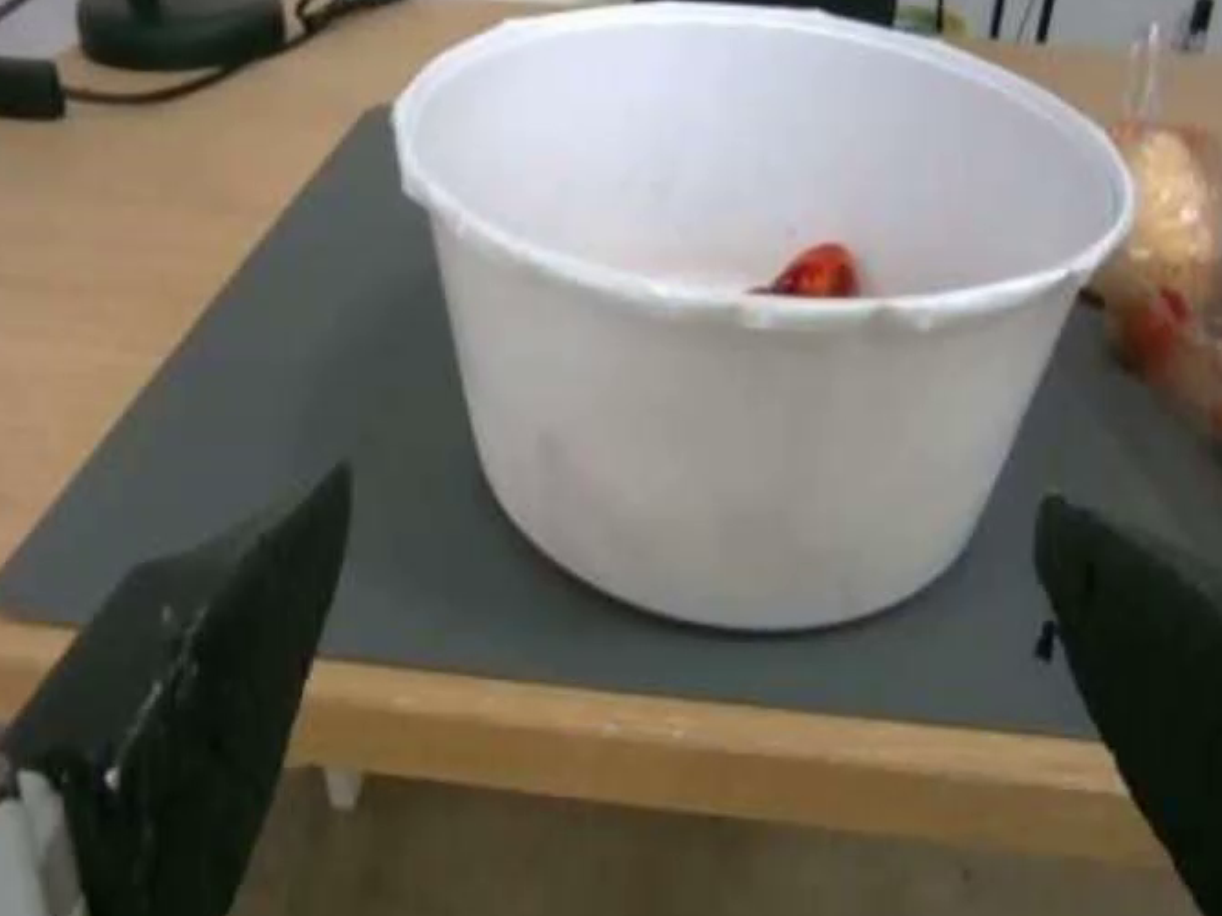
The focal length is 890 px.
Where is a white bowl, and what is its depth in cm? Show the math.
Position in the image: (733, 457)
Endpoints: (394, 119), (1011, 437)
Span in pixels = √((1011 − 394)² + (437 − 119)²) = 694 px
Actual span ≈ 20.2 cm
Depth = focal length × actual span / span in pixels = 890 × 20.2 / 694 = 25.9 cm
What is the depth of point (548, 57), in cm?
37.0
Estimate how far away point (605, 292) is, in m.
0.215
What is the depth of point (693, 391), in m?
0.230
